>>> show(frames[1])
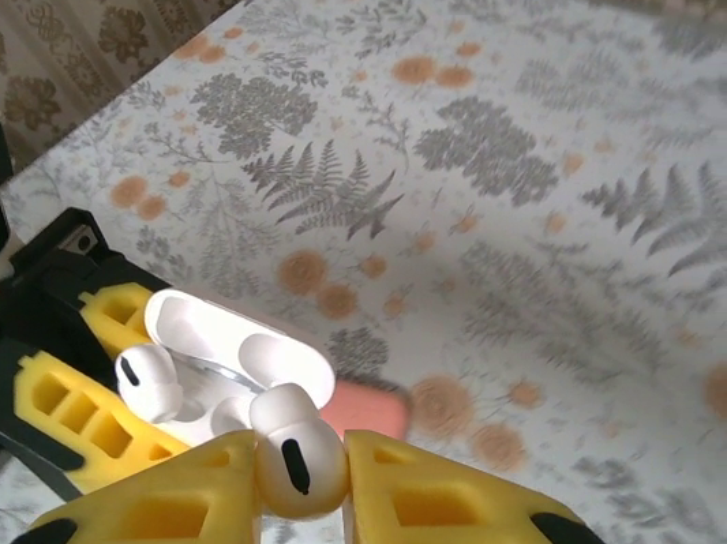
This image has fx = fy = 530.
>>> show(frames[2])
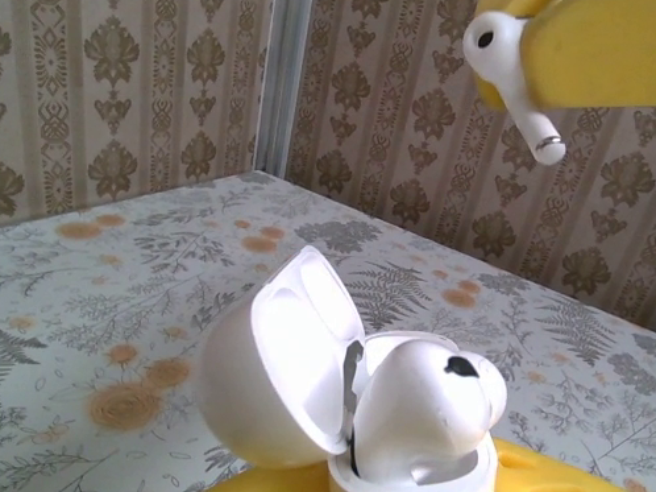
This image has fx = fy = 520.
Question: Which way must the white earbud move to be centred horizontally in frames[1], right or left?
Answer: right

